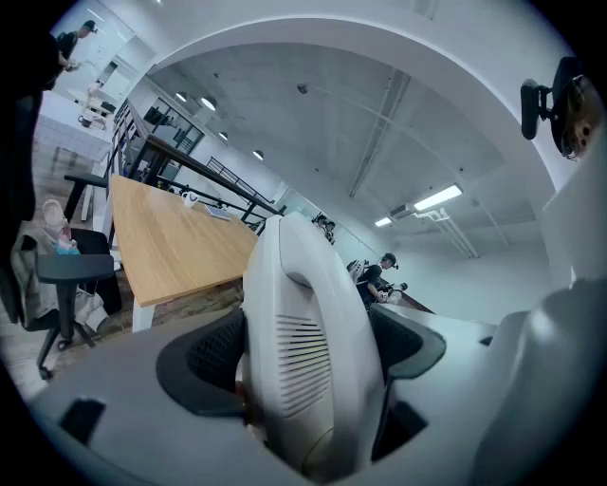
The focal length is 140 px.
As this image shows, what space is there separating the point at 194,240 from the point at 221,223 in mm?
461

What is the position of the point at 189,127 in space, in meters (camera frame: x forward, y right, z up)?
(4.263, -5.016, 4.914)

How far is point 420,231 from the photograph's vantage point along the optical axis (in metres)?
3.656

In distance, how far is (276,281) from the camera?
81mm

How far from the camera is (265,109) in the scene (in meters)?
3.260

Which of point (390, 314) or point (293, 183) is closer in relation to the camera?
point (390, 314)

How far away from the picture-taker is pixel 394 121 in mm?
1498

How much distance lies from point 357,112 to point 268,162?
4.373 meters

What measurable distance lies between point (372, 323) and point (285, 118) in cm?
482.5

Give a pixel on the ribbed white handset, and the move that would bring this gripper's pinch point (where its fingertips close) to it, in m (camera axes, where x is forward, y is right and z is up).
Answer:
(308, 350), offset (-0.043, -0.006, -0.007)

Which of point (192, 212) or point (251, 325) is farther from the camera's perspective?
point (192, 212)

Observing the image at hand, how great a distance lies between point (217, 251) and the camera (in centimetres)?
69.8

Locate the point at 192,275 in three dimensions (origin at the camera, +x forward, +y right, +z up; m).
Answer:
(0.434, -0.405, -0.129)

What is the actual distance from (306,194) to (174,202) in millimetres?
5418

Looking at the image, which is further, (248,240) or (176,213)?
(248,240)

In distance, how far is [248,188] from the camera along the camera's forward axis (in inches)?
238.53

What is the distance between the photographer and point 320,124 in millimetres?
3006

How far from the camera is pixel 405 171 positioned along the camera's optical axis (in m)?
2.576
